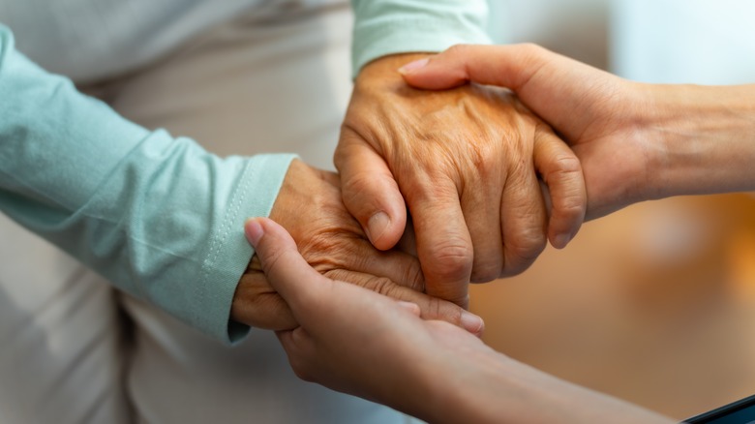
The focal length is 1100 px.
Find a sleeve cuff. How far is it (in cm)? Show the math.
Position in the image: (237, 245)
Edges: (208, 332), (266, 156)
Size in the image = √((266 − 208)² + (332 − 156)²) = 185 px
True size ≈ 9.5 cm
Depth = focal length × true size ÷ size in the image = 1100 × 9.5 ÷ 185 = 56.5 cm
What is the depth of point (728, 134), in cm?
58.6
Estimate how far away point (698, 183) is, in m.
0.592
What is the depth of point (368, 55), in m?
0.633
